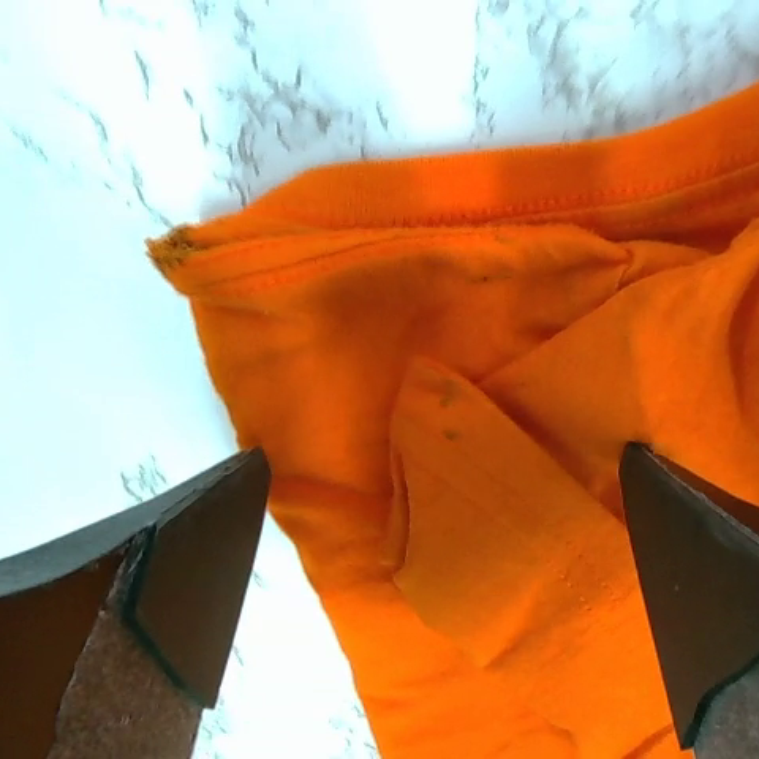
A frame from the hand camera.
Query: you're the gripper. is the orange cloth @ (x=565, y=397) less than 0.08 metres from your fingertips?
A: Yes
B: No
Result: A
